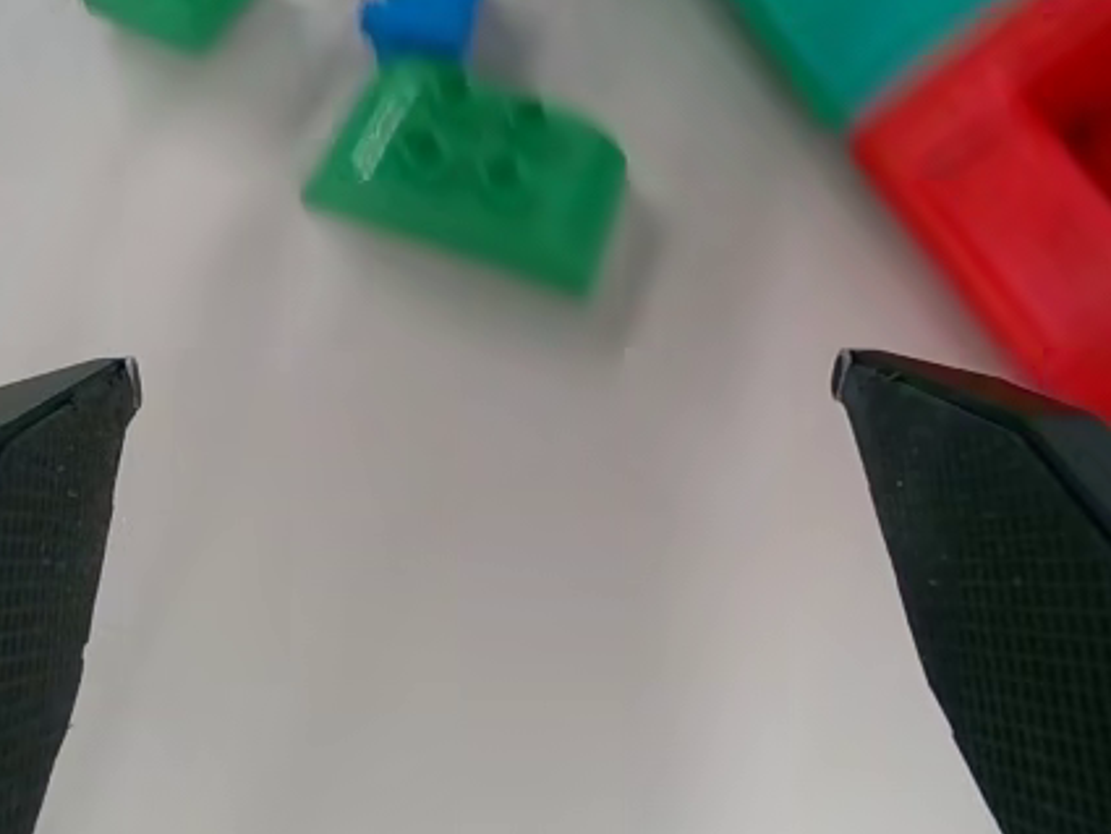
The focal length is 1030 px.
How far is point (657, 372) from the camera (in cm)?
20.1
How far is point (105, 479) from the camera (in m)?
0.10
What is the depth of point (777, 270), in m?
0.21
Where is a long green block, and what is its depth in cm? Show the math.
Pixel: (469, 168)
Edges: (343, 123), (615, 214)
Size in the image = sqrt((615 - 343)**2 + (214 - 123)**2) = 287 px
Real size ~ 5.9 cm
Depth = focal length * real size / size in the image = 1030 * 5.9 / 287 = 21.2 cm
